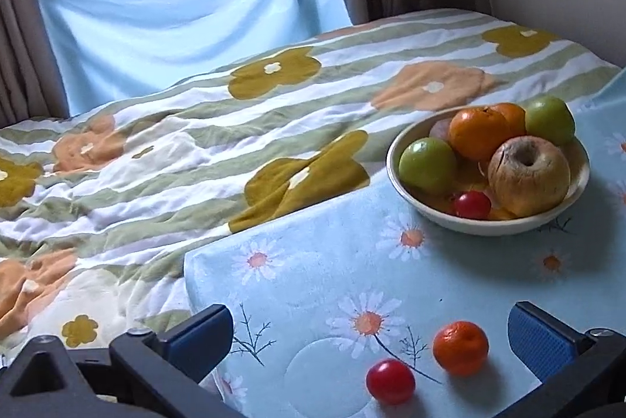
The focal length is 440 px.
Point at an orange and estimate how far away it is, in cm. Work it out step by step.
Location: (461, 346)
Edges: (436, 361), (486, 336)
Size in the image = √((486 − 436)² + (361 − 336)²) = 56 px
Physical size ≈ 3.6 cm
Distance from the camera = focal length × physical size ÷ size in the image = 440 × 3.6 ÷ 56 = 28.3 cm
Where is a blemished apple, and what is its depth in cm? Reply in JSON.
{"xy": [529, 174], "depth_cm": 33.6}
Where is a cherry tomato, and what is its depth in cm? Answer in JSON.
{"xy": [389, 380], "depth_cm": 26.4}
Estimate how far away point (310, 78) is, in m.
1.08
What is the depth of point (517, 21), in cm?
140.2
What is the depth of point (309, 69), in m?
1.11
